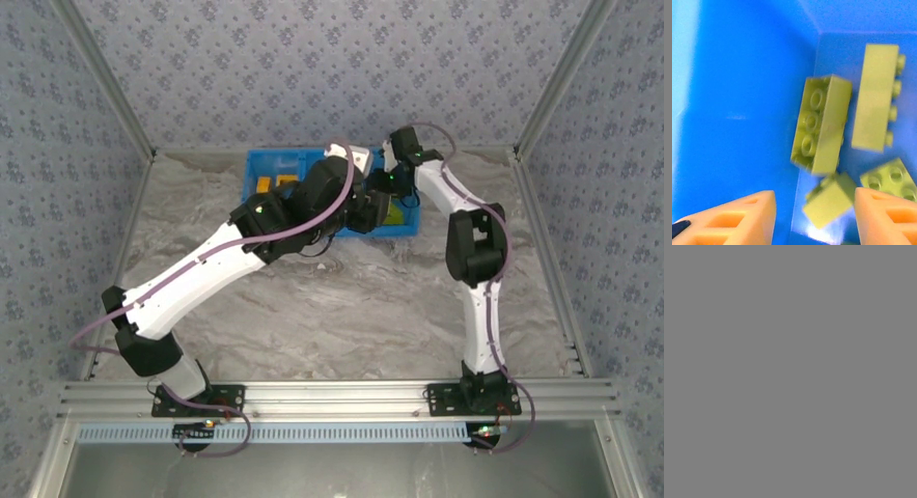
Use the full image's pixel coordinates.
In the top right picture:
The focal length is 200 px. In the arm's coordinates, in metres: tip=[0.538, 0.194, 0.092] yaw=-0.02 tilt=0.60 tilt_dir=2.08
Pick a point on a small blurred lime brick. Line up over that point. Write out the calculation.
Small blurred lime brick: at (830, 200)
Spot straight below the gripper: (834, 180)
Gap right in the image ≈ -0.003 m
Gap up in the image ≈ -0.012 m
Image right, in the arm's axes = (cos(yaw), sin(yaw)) = (cos(-0.02), sin(-0.02)) = (1.000, -0.020)
Image up, in the arm's axes = (-sin(yaw), cos(yaw)) = (0.020, 1.000)
Move = gap right × image right + gap up × image up = -0.003 × (1.000, -0.020) + (-0.012) × (0.020, 1.000) = (-0.003, -0.012) m
Target = tip + move = (0.538, 0.194) + (-0.003, -0.012) = (0.535, 0.182) m
Distance to move = √((-0.003)² + (-0.012)²) = 0.012 m
Lined up before the move (within 0.02 m)? 0.012 < 0.02, so yes
